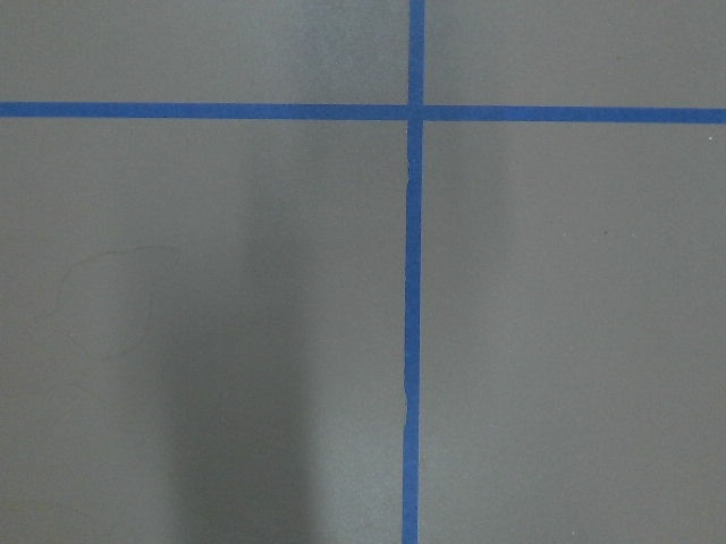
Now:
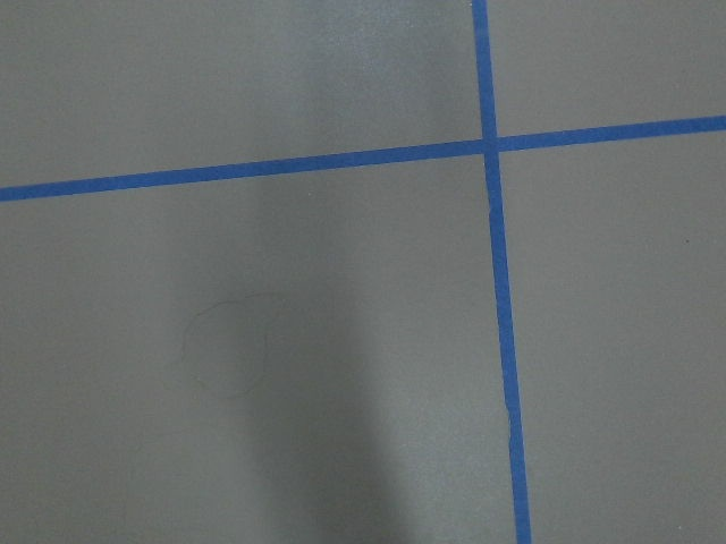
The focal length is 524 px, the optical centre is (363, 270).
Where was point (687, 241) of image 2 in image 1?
[606, 234]
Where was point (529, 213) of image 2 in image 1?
[448, 188]
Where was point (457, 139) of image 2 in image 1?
[381, 103]
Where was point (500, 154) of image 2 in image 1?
[424, 123]
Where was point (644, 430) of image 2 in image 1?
[546, 426]
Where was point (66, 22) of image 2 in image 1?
out of view
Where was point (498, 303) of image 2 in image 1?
[407, 279]
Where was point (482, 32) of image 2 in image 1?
out of view
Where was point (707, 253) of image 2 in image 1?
[624, 248]
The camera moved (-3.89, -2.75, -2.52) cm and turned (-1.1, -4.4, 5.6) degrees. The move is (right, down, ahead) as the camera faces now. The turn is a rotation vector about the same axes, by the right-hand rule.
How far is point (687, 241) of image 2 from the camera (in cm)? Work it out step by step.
In image 1: (606, 234)
Lens distortion: small
Corrected for the turn = (606, 234) rotated by (1.1, 4.4, -5.6) degrees = (652, 196)
Parallax in y = 196 - 241 = -45 px
Pixels from centre = 196 - 270 = -74 px
Depth = (focal length · move down - pixels from centre · move ahead) / parallax = (524 · (-2.75) - (-74) · (-2.52)) / (-45) = (-1441 - 186.48) / (-45) = -1627.48 / (-45) = 36.2 cm
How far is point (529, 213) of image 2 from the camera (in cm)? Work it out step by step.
In image 1: (448, 188)
Lens distortion: small
Corrected for the turn = (448, 188) rotated by (1.1, 4.4, -5.6) degrees = (481, 166)
Parallax in x = 481 - 529 = -48 px
Pixels from centre = 481 - 363 = 118 px
Depth = (focal length · move right - pixels from centre · move ahead) / parallax = (524 · (-3.89) - 118 · (-2.52)) / (-48) = (-2038.36 - (-297.36)) / (-48) = -1741 / (-48) = 36.3 cm
